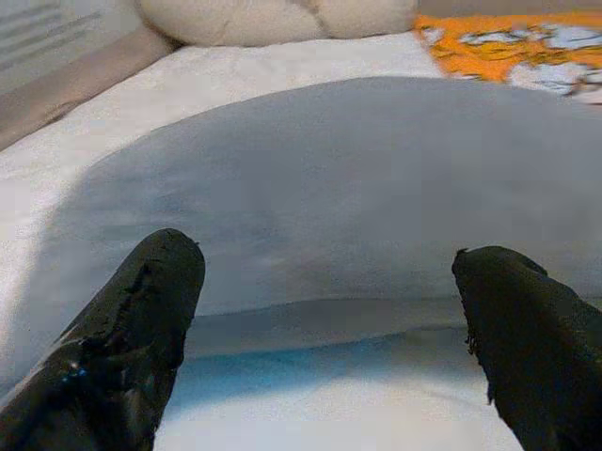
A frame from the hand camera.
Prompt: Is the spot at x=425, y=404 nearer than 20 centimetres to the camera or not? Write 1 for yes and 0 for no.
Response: 0

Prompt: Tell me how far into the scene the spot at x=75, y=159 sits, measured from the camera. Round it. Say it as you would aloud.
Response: Sixty centimetres.

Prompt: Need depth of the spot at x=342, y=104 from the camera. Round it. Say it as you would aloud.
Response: Twenty-four centimetres.

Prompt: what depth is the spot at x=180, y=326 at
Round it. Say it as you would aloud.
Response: Eight centimetres.

